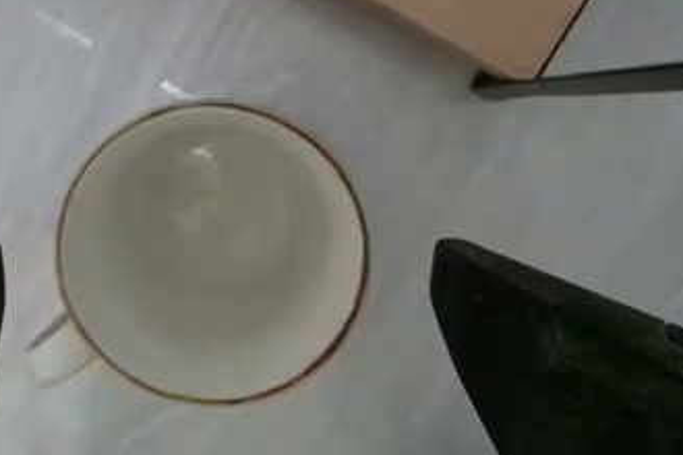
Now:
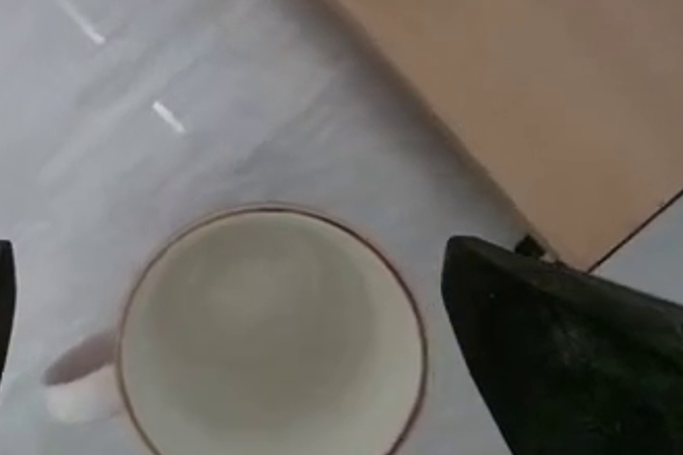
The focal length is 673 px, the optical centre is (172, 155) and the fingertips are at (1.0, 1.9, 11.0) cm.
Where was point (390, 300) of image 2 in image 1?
[331, 192]
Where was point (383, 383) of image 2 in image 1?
[334, 270]
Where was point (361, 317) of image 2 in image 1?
[312, 215]
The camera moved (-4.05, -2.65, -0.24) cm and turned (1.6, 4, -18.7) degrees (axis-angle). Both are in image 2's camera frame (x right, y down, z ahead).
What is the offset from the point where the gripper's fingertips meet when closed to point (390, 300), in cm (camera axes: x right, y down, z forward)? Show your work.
Match in image 1: (331, 192)
Lens distortion: small
With the camera's turn undone = (331, 192) rotated by (-1.6, -4, 18.7) degrees = (260, 251)
Parallax in x = 260 − 390 = -130 px
Pixels from centre = 260 − 172 = 88 px
Depth = (focal length × move right − pixels from centre × move ahead) ÷ parallax = (673 × (-4.05) − 88 × (-0.24)) ÷ (-130) = (-2725.65 − (-21.12)) ÷ (-130) = -2704.53 ÷ (-130) = 20.8 cm
Right of the camera = (x − centre x) × depth ÷ focal length = (390 − 172) × 20.8 ÷ 673 = 6.7 cm
Down from the camera = (y − centre y) × depth ÷ focal length = (300 − 155) × 20.8 ÷ 673 = 4.5 cm
From the fingertips = (right, down, depth) − fingertips = (6.7, 4.5, 20.8) − (1.0, 1.9, 11.0) = (5.7, 2.6, 9.8) cm
Between the fingers? no
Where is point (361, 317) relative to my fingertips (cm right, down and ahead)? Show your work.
Match in image 1: (312, 215)
Lens distortion: small
With the camera's turn undone = (312, 215) rotated by (-1.6, -4, 18.7) degrees = (236, 267)
Parallax in x = 236 − 361 = -125 px
Pixels from centre = 236 − 172 = 64 px
Depth = (focal length × move right − pixels from centre × move ahead) ÷ parallax = (673 × (-4.05) − 64 × (-0.24)) ÷ (-125) = (-2725.65 − (-15.36)) ÷ (-125) = -2710.29 ÷ (-125) = 21.7 cm
Right of the camera = (x − centre x) × depth ÷ focal length = (361 − 172) × 21.7 ÷ 673 = 6.1 cm
Down from the camera = (y − centre y) × depth ÷ focal length = (317 − 155) × 21.7 ÷ 673 = 5.2 cm
From the fingertips = (right, down, depth) − fingertips = (6.1, 5.2, 21.7) − (1.0, 1.9, 11.0) = (5.1, 3.3, 10.7) cm
Between the fingers? no
